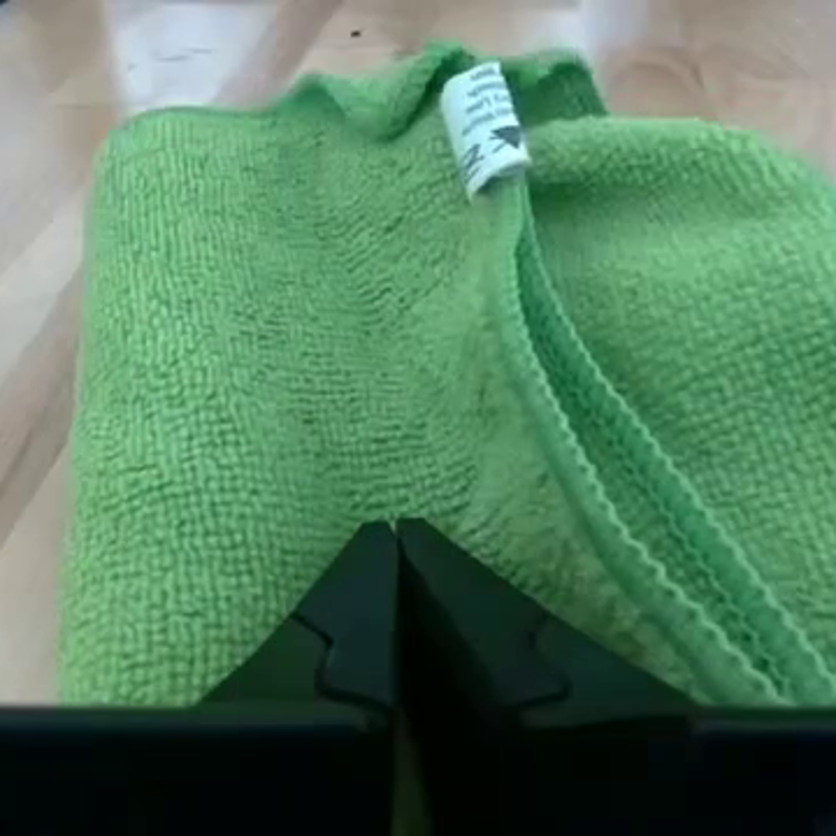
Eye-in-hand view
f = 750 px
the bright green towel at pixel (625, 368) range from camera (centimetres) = 11.7
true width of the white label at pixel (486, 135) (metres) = 0.012
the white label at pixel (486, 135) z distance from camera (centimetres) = 13.7
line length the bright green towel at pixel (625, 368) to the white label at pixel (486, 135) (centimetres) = 5.1
